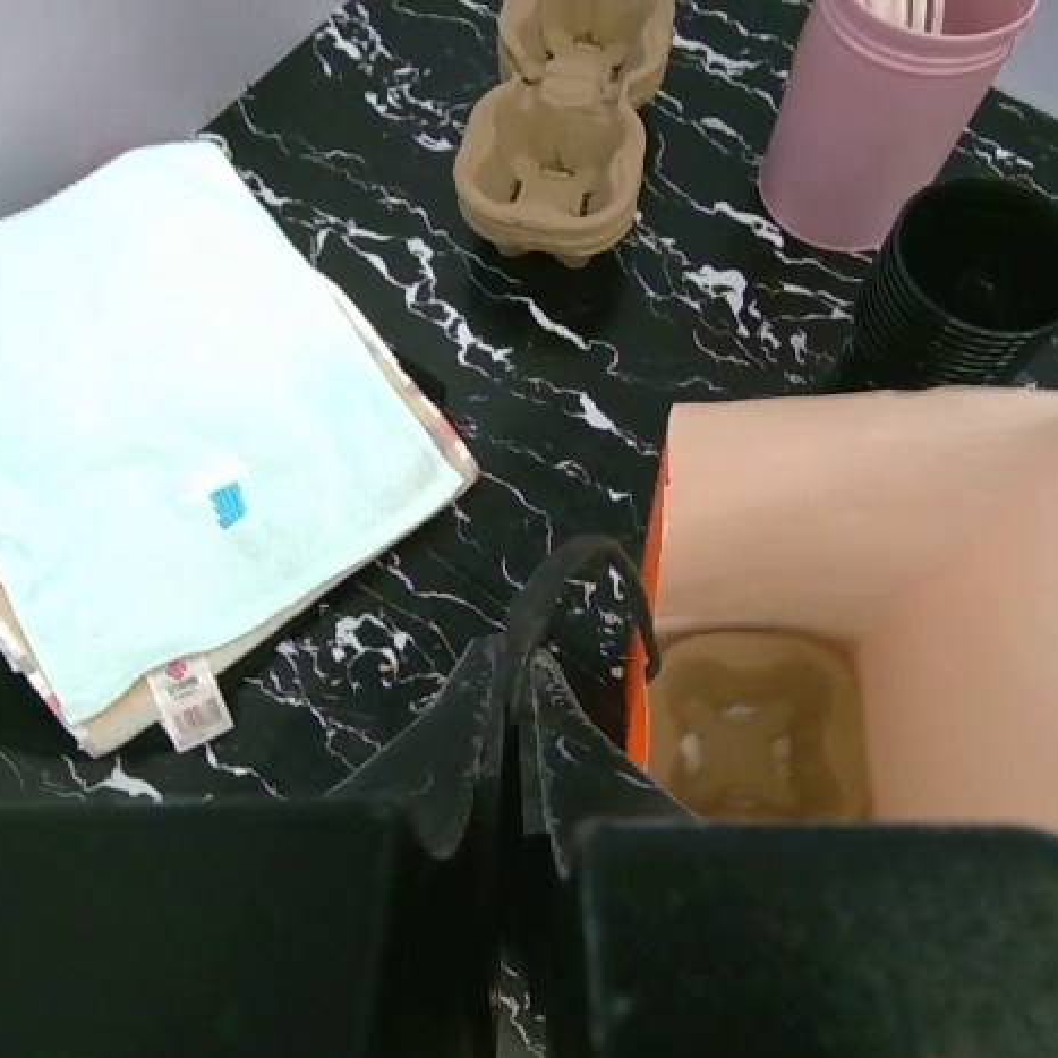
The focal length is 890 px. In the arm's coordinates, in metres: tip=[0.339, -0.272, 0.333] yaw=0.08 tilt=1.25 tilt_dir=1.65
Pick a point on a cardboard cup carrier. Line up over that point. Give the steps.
Cardboard cup carrier: at (755, 726)
Going straight down, the gripper lands at: (522, 828)
Offset right in the picture: about 0.107 m
Offset up in the picture: about 0.042 m
Picture right, in the arm's axes = (cos(yaw), sin(yaw)) = (cos(0.08), sin(0.08)) = (0.997, 0.080)
Picture up, in the arm's axes = (-sin(yaw), cos(yaw)) = (-0.080, 0.997)
Move = offset right * picture right + offset up * picture up = 0.107 * (0.997, 0.080) + 0.042 * (-0.080, 0.997) = (0.103, 0.050) m
Goal = tip + move = (0.339, -0.272) + (0.103, 0.050) = (0.442, -0.222) m
Length of the move = sqrt(0.103^2 + 0.050^2) = 0.114 m
Lined up before moving (within 0.02 m)? 0.114 >= 0.02, so no
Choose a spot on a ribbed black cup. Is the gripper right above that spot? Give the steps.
Ribbed black cup: at (963, 284)
Going straight down, the gripper lands at: (522, 828)
Offset right in the picture: about 0.223 m
Offset up in the picture: about 0.262 m
Picture right, in the arm's axes = (cos(yaw), sin(yaw)) = (cos(0.08), sin(0.08)) = (0.997, 0.080)
Picture up, in the arm's axes = (-sin(yaw), cos(yaw)) = (-0.080, 0.997)
Move = offset right * picture right + offset up * picture up = 0.223 * (0.997, 0.080) + 0.262 * (-0.080, 0.997) = (0.201, 0.279) m
Goal = tip + move = (0.339, -0.272) + (0.201, 0.279) = (0.540, 0.007) m
Length of the move = sqrt(0.201^2 + 0.279^2) = 0.344 m
Lined up (within 0.02 m)? 0.344 >= 0.02, so no
